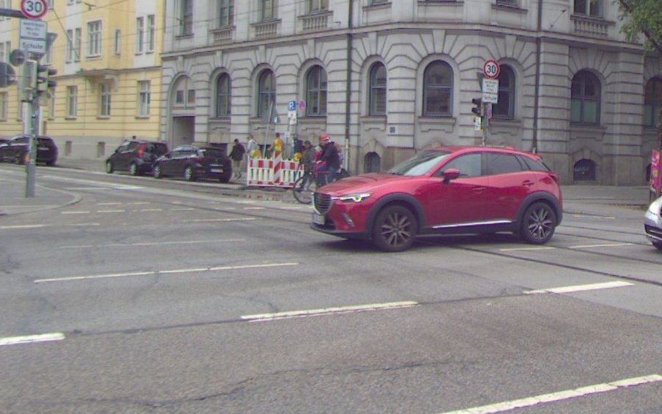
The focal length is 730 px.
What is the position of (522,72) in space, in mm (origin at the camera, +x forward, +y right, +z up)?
(29008, 7890, 5310)

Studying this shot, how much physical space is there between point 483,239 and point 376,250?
1886 mm

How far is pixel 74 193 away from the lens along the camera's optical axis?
62.3ft

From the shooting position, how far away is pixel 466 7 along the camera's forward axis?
27968 mm

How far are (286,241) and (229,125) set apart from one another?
28.1m

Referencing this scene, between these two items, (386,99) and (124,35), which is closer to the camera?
(386,99)

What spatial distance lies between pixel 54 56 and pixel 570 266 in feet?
170

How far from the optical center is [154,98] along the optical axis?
44.4 meters

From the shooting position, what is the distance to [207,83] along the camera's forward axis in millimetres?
39877

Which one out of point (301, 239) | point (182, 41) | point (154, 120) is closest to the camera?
point (301, 239)

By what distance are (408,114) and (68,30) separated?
3236cm

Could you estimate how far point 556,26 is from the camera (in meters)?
28.8

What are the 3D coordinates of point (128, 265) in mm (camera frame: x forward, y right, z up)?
(8729, -2195, -596)

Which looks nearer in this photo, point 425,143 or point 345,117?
point 425,143

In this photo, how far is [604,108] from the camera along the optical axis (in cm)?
3061

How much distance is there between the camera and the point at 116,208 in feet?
50.2

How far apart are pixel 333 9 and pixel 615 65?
1263 cm

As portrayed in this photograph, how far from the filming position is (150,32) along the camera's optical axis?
146 feet

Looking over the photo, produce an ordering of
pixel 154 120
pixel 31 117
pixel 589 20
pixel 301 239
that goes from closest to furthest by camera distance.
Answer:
pixel 301 239 < pixel 589 20 < pixel 154 120 < pixel 31 117

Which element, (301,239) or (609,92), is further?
(609,92)

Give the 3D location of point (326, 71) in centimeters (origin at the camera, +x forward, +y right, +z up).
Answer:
(3204, -16, 568)

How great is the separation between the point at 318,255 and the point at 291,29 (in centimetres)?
2565

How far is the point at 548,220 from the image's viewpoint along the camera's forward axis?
38.1 feet
